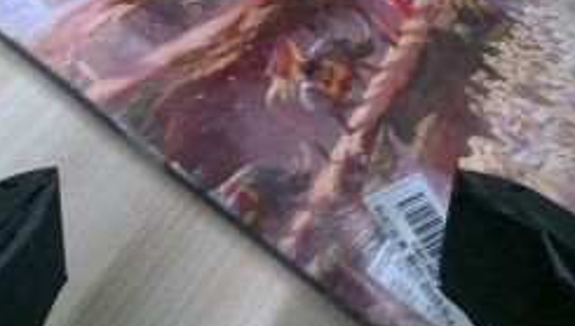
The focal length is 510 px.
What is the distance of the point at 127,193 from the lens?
12.2cm

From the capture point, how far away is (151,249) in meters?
0.118

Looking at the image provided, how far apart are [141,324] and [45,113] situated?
0.197 ft

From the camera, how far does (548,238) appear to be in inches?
2.93

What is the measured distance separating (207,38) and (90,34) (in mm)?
34

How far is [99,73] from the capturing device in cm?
13.5

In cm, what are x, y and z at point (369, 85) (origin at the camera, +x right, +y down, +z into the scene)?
(2.4, -2.3, 15.8)

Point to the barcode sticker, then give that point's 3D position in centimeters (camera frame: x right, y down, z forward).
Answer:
(418,233), at (3.4, 1.9, 14.0)

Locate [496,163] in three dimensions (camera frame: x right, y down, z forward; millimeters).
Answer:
(60, 0, 158)

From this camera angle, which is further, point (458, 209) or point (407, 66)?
point (407, 66)

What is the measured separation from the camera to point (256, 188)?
0.432 feet

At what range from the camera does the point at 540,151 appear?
16.5cm

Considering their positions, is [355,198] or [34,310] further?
[355,198]

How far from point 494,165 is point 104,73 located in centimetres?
11.4

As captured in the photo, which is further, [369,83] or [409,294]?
[369,83]

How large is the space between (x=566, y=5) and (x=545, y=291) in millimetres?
162

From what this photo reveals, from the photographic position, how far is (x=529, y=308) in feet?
0.251

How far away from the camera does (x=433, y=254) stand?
0.453 ft
